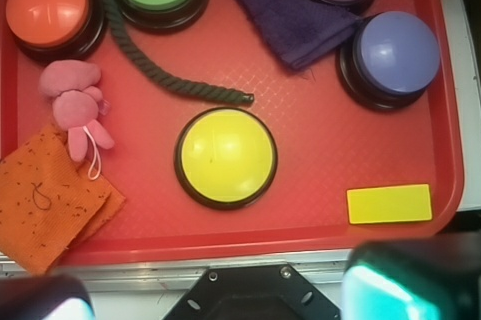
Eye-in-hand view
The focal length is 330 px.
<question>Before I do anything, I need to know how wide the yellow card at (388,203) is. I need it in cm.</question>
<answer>3.1cm</answer>
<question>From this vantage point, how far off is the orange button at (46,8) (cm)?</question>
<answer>25.9cm from the camera.</answer>
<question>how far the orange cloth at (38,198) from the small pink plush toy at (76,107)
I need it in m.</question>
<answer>0.077m</answer>
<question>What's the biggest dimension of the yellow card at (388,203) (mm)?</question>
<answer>close to 72mm</answer>
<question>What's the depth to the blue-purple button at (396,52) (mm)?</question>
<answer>266mm, roughly.</answer>
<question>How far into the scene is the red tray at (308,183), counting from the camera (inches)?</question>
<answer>Close to 11.4in.</answer>
